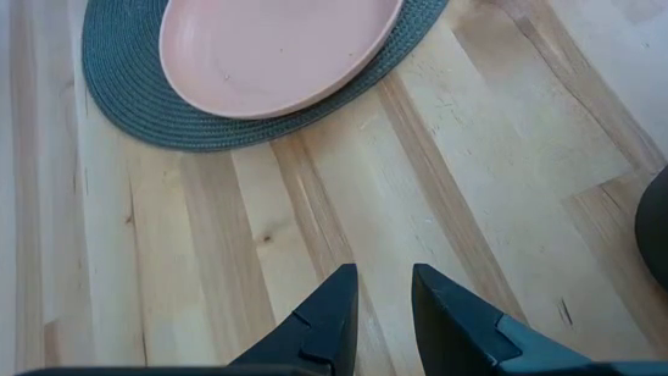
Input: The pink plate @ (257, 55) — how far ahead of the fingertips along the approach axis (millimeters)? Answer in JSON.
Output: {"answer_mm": 218}
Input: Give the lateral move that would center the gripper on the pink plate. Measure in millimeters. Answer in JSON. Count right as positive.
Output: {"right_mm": -84}
